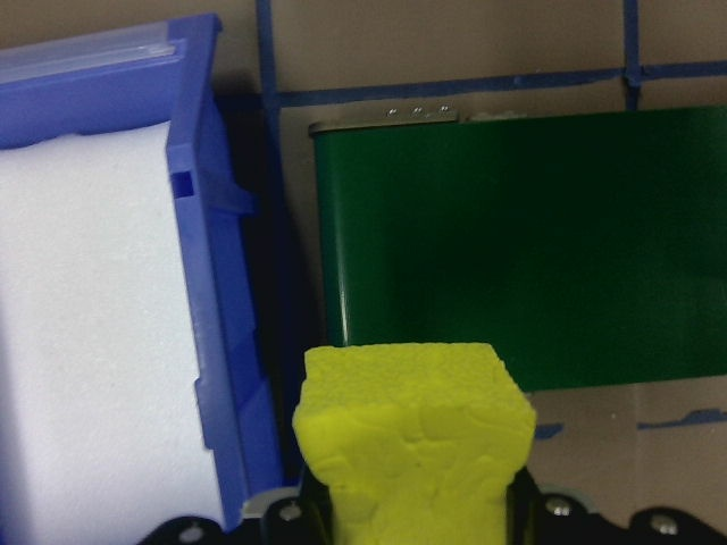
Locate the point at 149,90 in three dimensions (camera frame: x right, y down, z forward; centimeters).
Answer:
(-12.5, -10.5, 30.1)

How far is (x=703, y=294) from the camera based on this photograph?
294mm

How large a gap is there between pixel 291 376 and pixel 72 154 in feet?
0.64

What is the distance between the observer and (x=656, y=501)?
0.37 m

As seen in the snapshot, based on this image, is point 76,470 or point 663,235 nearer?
point 663,235

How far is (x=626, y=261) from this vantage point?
292 millimetres

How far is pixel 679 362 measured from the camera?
0.965 feet

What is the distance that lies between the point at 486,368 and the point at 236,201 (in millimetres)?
200

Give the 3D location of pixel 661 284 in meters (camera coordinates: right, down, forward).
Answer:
(0.164, 0.006, 0.293)

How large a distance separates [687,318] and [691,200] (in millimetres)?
66

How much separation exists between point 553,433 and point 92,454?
0.993 feet

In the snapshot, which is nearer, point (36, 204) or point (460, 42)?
point (36, 204)

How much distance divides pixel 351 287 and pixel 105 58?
183 mm

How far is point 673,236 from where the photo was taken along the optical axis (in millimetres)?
292

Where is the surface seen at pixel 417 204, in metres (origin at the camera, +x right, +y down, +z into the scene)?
(0.027, -0.037, 0.289)

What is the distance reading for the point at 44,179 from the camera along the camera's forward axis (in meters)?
0.32

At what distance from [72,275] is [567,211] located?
29.5cm

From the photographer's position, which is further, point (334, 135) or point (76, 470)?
point (76, 470)

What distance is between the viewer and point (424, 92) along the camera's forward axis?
1.154ft

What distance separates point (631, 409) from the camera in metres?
0.36

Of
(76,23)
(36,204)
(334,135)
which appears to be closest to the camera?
(334,135)

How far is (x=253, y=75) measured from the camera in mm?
350

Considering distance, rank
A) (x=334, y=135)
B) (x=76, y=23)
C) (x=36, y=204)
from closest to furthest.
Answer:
(x=334, y=135), (x=36, y=204), (x=76, y=23)
